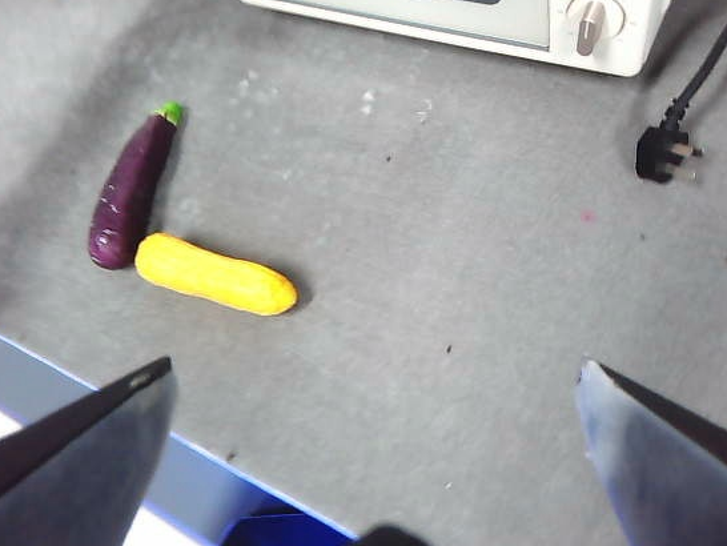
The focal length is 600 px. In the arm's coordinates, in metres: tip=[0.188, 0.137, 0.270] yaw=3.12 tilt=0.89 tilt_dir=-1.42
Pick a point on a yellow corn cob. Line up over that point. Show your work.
Yellow corn cob: pixel (215, 274)
Where the gripper would land: (463, 510)
Error right in the image ~ -0.167 m
Error up in the image ~ 0.155 m
Image right, in the arm's axes = (cos(yaw), sin(yaw)) = (cos(3.12), sin(3.12)) = (-1.000, 0.022)
Image up, in the arm's axes = (-sin(yaw), cos(yaw)) = (-0.022, -1.000)
Move = error right * image right + error up * image up = -0.167 * (-1.000, 0.022) + 0.155 * (-0.022, -1.000) = (0.164, -0.159) m
New position = tip + move = (0.188, 0.137) + (0.164, -0.159) = (0.352, -0.022) m
Length of the move = sqrt(0.164**2 + (-0.159)**2) = 0.228 m
Lined up already (within 0.02 m)? 0.228 >= 0.02, so no
